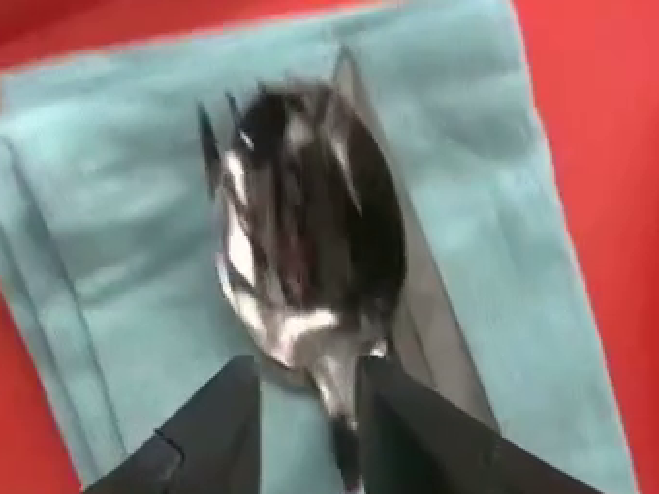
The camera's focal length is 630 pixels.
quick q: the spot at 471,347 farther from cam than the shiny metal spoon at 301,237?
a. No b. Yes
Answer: b. Yes
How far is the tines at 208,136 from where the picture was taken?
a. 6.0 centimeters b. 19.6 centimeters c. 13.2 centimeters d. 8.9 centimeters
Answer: c. 13.2 centimeters
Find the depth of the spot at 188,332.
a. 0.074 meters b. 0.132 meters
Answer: b. 0.132 meters
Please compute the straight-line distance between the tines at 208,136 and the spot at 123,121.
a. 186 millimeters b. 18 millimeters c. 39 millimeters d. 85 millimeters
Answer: b. 18 millimeters
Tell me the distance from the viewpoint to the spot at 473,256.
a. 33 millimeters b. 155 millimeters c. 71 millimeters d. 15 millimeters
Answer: b. 155 millimeters
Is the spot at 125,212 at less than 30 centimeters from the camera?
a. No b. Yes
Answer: b. Yes
